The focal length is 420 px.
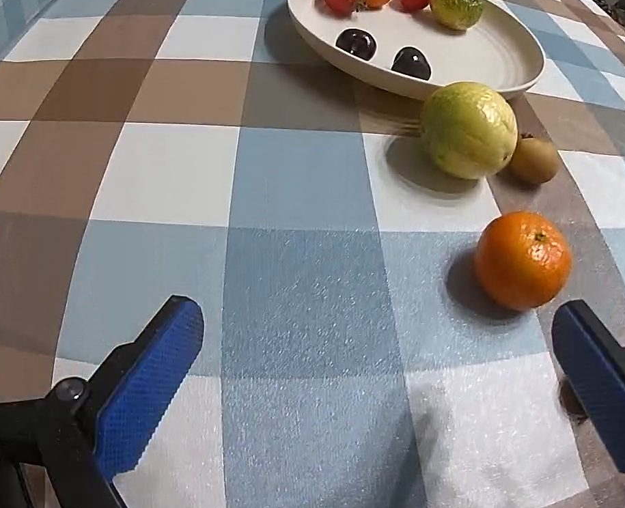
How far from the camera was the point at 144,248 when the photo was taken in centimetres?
17.0

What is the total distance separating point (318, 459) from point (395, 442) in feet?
0.091

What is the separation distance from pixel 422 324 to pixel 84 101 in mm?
222

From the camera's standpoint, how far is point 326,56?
23.1 centimetres

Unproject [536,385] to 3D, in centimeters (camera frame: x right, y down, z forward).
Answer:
(8.9, 5.8, 15.1)

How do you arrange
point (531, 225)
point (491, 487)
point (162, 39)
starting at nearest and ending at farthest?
point (491, 487)
point (531, 225)
point (162, 39)

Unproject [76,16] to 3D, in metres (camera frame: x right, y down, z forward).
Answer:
(-0.208, -0.183, 0.270)

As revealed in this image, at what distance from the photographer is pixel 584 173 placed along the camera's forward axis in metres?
0.226

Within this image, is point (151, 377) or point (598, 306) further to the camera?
point (598, 306)

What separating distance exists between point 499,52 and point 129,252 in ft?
1.014

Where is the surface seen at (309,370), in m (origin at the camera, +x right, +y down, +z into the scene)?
(-0.002, 0.043, 0.150)

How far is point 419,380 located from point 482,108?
0.124 m

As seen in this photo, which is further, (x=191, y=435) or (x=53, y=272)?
(x=53, y=272)

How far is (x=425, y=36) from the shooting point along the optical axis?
0.291 m

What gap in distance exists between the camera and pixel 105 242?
0.169m

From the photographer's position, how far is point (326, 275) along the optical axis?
0.173 meters

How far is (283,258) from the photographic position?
6.90 inches

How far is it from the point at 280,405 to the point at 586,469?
4.91 inches

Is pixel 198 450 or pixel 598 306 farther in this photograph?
pixel 598 306

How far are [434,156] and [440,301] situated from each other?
7.3cm

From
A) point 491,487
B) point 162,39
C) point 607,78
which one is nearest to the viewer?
point 491,487

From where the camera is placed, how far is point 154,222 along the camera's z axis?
0.177 m

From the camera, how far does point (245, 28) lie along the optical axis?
0.274m
